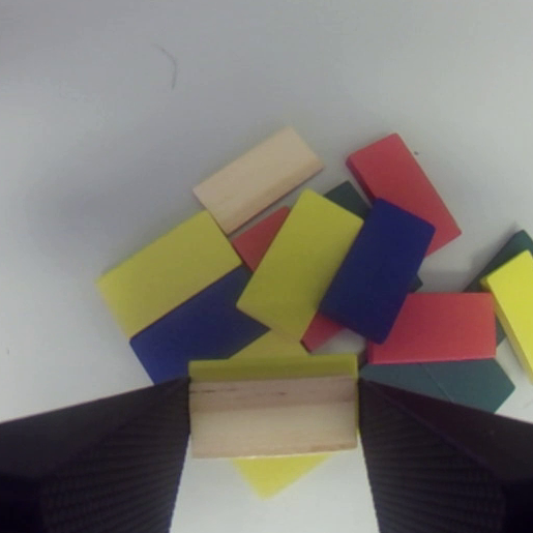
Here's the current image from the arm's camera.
A ruler laid along the pale natural-wood rectangular domino brick at <245, 186> would read about 0.039 metres.
The pale natural-wood rectangular domino brick at <245, 186> is approximately 0.019 metres in width.
The pale natural-wood rectangular domino brick at <245, 186> sits 0.150 metres from the camera.
